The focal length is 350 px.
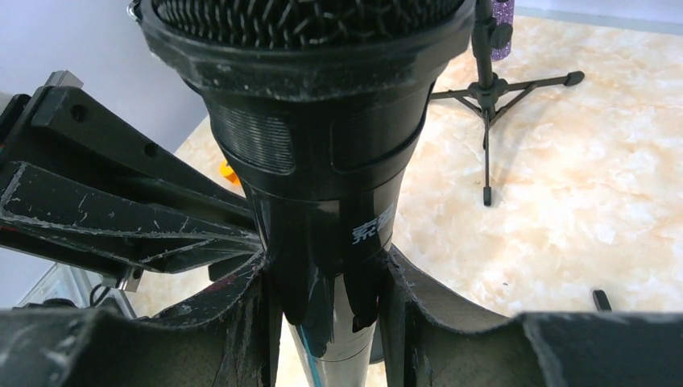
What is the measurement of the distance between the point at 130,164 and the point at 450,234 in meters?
0.33

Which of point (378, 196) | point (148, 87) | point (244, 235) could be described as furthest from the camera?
point (148, 87)

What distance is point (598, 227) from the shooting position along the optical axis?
0.34 m

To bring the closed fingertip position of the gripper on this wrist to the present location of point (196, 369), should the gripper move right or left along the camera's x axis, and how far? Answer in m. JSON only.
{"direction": "left", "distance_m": 0.018}

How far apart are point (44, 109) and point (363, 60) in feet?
0.52

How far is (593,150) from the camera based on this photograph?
37.3cm

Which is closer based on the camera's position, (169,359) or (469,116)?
(169,359)

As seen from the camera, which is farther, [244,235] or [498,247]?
[498,247]

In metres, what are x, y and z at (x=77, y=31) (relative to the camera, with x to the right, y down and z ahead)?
(-0.431, -0.267, 0.561)

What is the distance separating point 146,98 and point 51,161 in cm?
60.9

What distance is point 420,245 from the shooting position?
1.326ft

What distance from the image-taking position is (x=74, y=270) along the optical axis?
659 millimetres

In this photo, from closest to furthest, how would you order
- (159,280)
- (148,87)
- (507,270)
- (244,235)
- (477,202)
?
(244,235)
(507,270)
(477,202)
(159,280)
(148,87)

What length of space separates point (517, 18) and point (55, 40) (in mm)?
713

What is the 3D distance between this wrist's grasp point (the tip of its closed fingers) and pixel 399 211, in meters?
0.30

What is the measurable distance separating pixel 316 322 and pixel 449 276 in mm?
298

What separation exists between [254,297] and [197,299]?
1.3 cm

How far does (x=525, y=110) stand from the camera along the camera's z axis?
428 millimetres

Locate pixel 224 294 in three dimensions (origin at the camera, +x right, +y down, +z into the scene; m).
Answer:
(-0.029, 0.024, 0.085)

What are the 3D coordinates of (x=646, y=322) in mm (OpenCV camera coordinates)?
(29, 12, 33)

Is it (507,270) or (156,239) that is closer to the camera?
(156,239)

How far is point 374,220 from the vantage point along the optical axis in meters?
0.08

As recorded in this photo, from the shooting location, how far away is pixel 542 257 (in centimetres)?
34.7

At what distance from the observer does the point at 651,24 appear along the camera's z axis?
41.8 cm

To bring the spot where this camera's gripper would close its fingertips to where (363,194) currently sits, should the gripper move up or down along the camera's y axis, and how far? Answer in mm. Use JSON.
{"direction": "up", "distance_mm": 21}

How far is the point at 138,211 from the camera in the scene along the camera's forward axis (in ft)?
0.52

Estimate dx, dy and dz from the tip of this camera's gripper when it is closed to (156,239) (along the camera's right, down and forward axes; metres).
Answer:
(-0.094, 0.003, 0.035)
